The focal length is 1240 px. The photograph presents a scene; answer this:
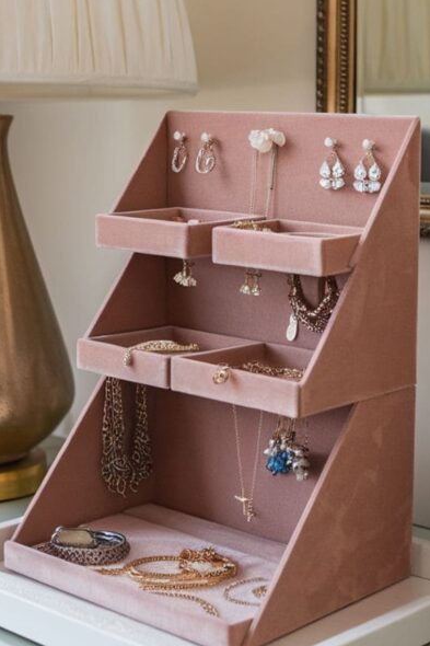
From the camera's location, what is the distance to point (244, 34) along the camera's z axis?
4.18 ft

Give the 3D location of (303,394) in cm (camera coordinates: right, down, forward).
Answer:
(6, 5, 84)

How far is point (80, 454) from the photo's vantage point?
103cm

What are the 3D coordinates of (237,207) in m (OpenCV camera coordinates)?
(0.02, -0.10, 1.02)

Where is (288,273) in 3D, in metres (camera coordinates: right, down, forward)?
(0.06, -0.04, 0.94)

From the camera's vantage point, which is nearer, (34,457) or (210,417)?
(210,417)

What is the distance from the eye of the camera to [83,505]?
1049mm

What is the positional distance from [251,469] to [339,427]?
0.11 m

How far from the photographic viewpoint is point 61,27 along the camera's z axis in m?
1.04

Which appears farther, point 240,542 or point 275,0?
point 275,0

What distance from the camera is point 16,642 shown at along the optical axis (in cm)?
89

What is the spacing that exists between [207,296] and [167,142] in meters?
0.14

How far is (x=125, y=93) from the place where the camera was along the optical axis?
1285 millimetres

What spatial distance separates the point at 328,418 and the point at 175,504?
0.67ft

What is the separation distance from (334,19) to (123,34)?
0.71 feet

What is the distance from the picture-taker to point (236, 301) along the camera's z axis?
1.04 m

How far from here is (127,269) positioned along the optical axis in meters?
1.05

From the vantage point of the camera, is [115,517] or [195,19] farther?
[195,19]

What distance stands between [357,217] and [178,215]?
0.58ft

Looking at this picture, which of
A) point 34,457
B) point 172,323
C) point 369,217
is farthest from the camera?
point 34,457

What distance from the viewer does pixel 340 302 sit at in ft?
2.87

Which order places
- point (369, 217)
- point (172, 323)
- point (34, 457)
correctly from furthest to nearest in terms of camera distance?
point (34, 457) → point (172, 323) → point (369, 217)

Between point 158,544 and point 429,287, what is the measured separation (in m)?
0.35
